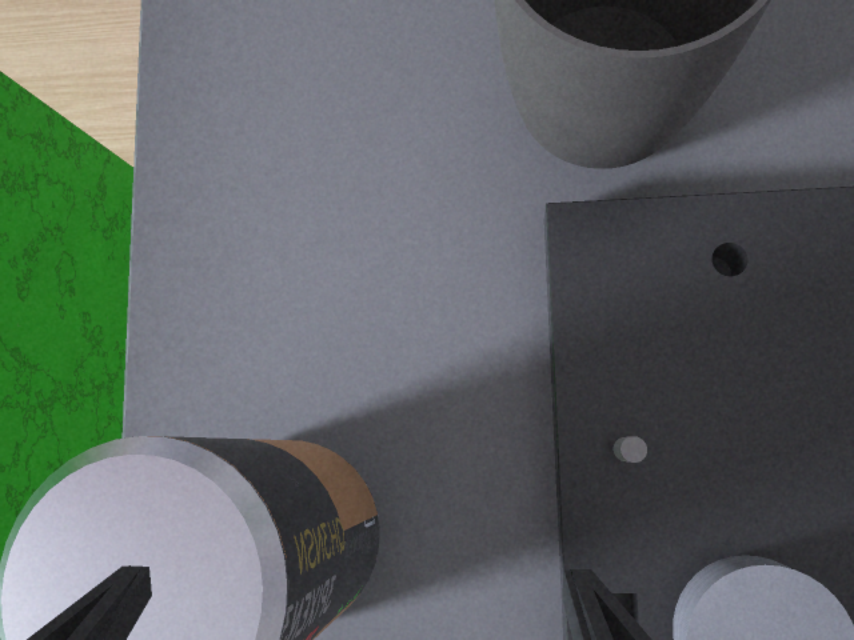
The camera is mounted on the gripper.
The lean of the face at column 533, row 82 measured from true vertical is 2°.
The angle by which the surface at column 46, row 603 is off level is 0°.
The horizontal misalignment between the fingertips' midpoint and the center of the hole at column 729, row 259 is 121 mm.
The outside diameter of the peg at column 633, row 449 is 8 mm.
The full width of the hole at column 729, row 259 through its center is 12 mm.
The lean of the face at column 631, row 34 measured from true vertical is 90°.
